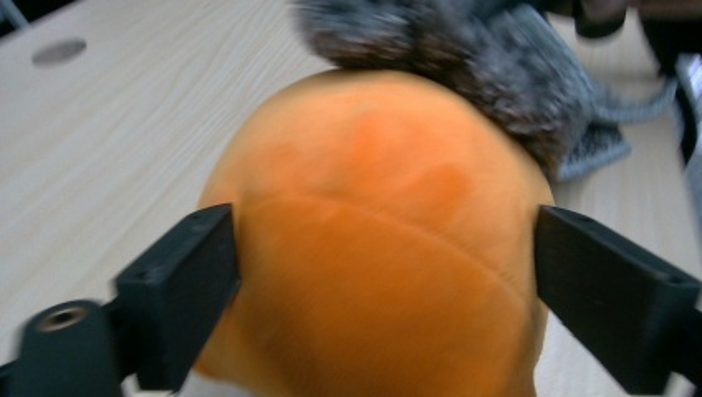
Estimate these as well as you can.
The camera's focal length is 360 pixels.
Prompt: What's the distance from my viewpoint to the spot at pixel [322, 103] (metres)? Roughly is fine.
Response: 0.09 m

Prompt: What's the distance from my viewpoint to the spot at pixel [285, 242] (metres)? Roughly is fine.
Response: 0.08 m

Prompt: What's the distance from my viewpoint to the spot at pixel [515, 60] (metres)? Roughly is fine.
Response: 0.11 m

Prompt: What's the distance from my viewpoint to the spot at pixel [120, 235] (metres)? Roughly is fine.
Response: 0.20 m

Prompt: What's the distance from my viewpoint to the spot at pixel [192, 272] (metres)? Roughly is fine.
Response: 0.07 m

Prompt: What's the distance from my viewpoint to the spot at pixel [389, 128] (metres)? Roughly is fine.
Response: 0.09 m

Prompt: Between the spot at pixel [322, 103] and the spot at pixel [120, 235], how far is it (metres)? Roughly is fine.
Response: 0.17 m

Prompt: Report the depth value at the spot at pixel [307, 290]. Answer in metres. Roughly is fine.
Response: 0.08 m

